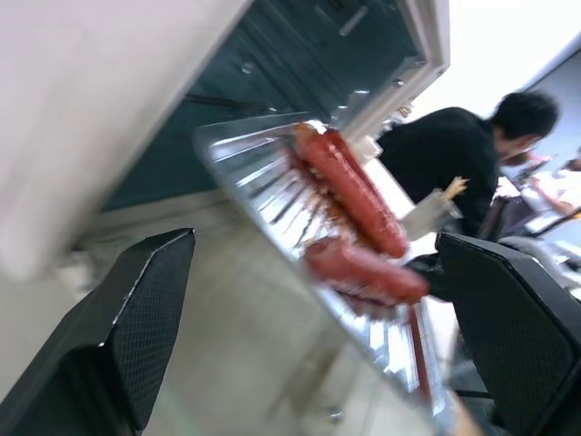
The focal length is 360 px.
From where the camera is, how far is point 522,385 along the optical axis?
0.066 m

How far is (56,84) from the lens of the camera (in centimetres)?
9.6

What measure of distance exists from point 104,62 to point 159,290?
0.061 meters

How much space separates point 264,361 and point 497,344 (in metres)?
0.157

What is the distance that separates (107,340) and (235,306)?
165 millimetres

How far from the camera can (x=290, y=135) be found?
0.833 feet

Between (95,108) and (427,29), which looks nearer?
(95,108)

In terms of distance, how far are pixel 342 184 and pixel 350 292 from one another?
0.095 meters

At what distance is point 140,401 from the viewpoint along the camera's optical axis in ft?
0.214

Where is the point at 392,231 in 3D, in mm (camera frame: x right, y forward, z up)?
(68, 240, -8)

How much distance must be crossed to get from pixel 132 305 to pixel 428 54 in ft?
1.045

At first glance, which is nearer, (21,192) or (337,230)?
(21,192)

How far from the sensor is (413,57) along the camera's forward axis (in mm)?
316

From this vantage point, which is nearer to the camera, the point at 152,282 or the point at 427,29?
the point at 152,282

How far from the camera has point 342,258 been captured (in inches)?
5.63

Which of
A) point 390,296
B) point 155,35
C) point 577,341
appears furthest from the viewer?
point 390,296

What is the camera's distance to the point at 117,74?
0.302ft

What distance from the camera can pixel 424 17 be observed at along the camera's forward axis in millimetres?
256

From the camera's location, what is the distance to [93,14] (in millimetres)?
86

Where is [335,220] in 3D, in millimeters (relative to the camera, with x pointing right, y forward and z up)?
(28, 225, 0)

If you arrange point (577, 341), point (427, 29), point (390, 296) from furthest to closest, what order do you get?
point (427, 29) → point (390, 296) → point (577, 341)

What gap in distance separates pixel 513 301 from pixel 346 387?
0.191 metres

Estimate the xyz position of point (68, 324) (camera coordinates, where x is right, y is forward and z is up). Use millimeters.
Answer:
(-38, 60, -18)
